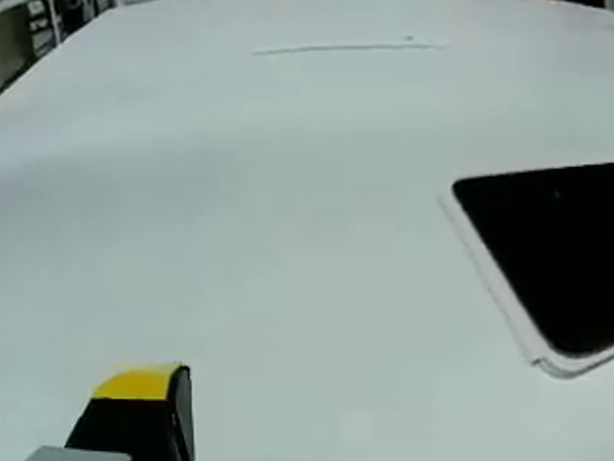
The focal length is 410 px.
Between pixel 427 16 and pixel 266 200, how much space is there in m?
0.62

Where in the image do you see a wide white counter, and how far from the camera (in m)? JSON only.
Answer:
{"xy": [270, 192], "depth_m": 0.307}

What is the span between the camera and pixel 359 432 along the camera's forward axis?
0.553ft

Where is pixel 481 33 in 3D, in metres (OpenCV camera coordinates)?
(0.293, -0.355, 0.624)

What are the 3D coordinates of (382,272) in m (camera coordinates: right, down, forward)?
(0.044, 0.025, 0.239)

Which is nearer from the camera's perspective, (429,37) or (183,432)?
(183,432)

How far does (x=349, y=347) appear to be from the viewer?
0.666 feet

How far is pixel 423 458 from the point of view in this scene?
0.15 meters

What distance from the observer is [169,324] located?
0.23 m

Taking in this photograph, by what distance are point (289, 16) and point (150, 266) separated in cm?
64.5

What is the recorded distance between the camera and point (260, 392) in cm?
19.0

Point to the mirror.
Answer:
(597, 252)

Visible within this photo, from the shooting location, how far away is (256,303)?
232 mm

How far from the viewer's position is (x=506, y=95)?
0.42 metres

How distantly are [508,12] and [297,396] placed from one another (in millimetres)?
953

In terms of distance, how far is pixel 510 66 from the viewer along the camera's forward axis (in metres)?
0.49

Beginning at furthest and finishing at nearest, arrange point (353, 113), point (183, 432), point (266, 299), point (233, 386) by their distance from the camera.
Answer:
point (353, 113), point (266, 299), point (233, 386), point (183, 432)

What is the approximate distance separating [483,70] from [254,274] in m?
0.42

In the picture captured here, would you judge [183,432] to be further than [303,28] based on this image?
No
